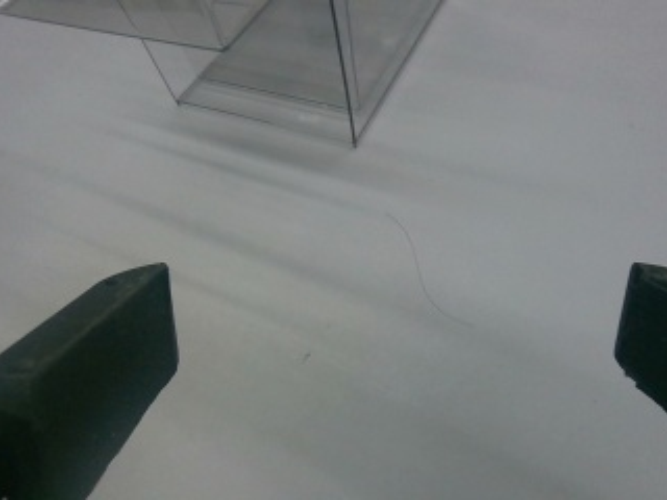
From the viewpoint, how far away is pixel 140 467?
0.685ft

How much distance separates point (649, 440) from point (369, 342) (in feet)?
0.41

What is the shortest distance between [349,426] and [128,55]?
37.6cm

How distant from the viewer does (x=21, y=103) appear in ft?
1.28

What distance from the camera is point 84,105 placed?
1.231ft

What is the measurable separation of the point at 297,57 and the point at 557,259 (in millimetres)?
216

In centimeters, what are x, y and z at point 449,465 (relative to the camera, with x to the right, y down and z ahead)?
(4.9, 9.1, 18.8)

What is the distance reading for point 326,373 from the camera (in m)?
0.22

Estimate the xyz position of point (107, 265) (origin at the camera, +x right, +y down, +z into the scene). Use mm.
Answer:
(-136, 9, 278)

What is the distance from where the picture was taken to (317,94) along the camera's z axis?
0.32 meters

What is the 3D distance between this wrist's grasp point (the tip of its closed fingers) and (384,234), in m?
0.15

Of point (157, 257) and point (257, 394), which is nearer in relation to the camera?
point (257, 394)

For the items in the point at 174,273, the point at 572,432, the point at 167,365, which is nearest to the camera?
the point at 167,365

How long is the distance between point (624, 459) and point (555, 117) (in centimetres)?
20.6

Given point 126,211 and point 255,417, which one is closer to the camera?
point 255,417

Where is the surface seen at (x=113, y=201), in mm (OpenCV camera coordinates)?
(-147, -33, 308)

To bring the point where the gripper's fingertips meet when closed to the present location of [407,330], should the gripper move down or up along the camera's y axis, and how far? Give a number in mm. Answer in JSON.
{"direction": "down", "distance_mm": 34}

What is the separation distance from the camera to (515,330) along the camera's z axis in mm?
216

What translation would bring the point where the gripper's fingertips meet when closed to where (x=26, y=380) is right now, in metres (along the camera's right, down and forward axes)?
(-0.051, 0.009, -0.056)

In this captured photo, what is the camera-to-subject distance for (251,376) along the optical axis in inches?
8.85

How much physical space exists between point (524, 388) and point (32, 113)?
16.40 inches

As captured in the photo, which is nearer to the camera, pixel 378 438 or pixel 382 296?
pixel 378 438

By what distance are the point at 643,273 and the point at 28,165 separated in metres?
0.39

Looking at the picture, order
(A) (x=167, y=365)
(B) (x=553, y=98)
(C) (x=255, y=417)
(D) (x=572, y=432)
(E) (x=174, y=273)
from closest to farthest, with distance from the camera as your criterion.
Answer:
1. (A) (x=167, y=365)
2. (D) (x=572, y=432)
3. (C) (x=255, y=417)
4. (E) (x=174, y=273)
5. (B) (x=553, y=98)

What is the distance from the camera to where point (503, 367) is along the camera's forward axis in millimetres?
207

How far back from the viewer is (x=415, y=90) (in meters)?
0.32

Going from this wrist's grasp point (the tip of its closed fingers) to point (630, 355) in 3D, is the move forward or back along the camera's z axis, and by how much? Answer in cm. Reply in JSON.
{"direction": "back", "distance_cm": 2.7}
